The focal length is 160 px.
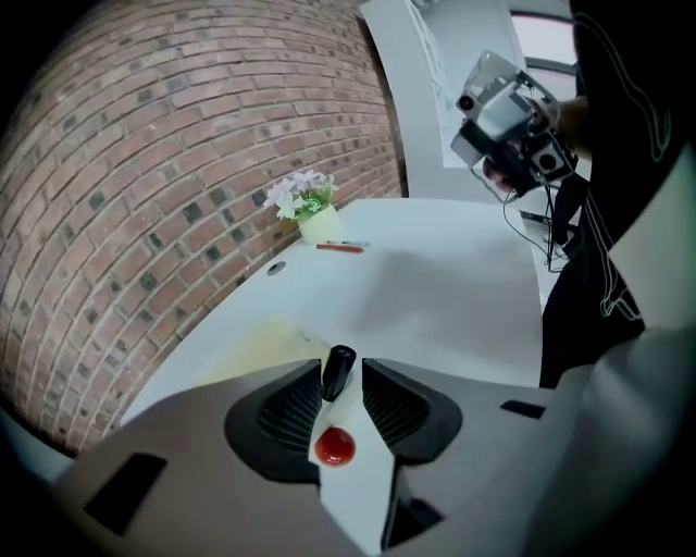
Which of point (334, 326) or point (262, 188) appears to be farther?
point (262, 188)

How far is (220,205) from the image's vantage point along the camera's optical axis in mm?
343

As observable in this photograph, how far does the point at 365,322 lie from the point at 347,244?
9.06 inches

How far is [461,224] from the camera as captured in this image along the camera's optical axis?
1.104 feet

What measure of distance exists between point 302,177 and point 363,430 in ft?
1.655

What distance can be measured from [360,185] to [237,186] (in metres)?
0.567

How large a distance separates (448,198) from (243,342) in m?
1.230

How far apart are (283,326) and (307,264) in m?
0.168

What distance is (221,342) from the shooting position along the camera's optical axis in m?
0.278

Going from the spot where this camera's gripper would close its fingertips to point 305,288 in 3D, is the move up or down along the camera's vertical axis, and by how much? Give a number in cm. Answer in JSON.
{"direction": "up", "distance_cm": 3.2}

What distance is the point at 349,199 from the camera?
0.714 meters

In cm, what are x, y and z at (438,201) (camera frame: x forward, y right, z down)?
(46.1, 29.4, -24.7)

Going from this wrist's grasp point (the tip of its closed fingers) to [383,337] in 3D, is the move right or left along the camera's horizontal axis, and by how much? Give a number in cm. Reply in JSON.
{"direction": "right", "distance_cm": 3.9}

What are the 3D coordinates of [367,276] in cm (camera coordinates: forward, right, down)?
(29.7, 3.6, -0.3)

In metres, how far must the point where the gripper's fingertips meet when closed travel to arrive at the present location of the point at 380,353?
0.095

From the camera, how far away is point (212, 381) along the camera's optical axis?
0.214 metres

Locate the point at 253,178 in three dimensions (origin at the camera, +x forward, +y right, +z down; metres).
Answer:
(0.389, -0.266, -0.284)

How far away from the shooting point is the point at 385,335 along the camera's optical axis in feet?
0.676

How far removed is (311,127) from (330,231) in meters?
0.417

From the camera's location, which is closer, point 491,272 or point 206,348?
point 491,272

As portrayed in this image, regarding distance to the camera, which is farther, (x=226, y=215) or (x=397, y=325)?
(x=226, y=215)

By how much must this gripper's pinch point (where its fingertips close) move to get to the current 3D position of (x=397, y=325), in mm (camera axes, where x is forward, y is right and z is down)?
(101, 59, 10)

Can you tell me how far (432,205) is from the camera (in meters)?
0.456

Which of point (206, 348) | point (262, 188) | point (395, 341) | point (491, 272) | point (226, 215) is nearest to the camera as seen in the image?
point (395, 341)

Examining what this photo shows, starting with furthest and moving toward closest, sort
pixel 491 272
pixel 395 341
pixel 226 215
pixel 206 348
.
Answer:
pixel 226 215, pixel 206 348, pixel 491 272, pixel 395 341

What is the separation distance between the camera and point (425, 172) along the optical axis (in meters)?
0.875

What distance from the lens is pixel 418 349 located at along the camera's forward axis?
0.179 metres
